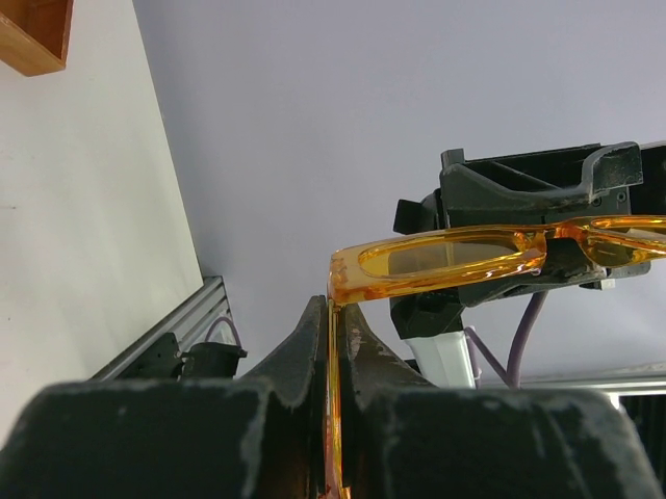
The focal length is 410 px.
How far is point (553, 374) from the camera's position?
817 mm

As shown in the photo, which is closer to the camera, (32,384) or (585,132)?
(32,384)

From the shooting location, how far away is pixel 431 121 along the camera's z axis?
0.684 metres

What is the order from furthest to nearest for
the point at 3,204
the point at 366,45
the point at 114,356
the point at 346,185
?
the point at 346,185 > the point at 366,45 > the point at 114,356 > the point at 3,204

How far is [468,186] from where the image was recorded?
17.7 centimetres

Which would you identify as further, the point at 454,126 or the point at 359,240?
the point at 359,240

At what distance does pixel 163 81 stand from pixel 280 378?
773 mm

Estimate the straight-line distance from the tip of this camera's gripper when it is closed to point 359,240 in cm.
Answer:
61.7

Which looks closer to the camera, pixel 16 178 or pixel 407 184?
pixel 16 178

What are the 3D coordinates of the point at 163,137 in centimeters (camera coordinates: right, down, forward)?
(-29.5, -18.6, 67.8)

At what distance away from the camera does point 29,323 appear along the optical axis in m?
0.401

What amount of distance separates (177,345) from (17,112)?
37.5 cm

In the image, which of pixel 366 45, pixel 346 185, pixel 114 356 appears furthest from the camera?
pixel 346 185

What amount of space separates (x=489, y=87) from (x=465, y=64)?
0.177ft

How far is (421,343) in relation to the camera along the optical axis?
1.248ft

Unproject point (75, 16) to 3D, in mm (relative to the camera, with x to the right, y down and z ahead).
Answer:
(-334, -295, 508)

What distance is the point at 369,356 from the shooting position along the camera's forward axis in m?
0.088

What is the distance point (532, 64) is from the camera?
64.1 cm

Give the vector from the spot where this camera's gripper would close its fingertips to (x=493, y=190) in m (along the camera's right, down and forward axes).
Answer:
(0.064, -0.042, 0.013)

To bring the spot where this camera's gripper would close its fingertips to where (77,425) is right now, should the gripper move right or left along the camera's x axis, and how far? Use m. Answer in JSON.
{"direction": "left", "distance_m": 0.018}

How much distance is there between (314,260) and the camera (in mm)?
786

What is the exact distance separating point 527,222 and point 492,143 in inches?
22.67

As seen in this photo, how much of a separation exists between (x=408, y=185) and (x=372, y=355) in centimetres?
65.8

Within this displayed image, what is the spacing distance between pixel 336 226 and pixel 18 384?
1.680ft

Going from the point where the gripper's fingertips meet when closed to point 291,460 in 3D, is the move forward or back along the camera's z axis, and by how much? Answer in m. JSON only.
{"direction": "back", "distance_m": 0.098}

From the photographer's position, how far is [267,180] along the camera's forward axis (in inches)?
29.46

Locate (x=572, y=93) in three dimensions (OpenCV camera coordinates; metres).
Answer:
(0.376, -0.251, 0.646)
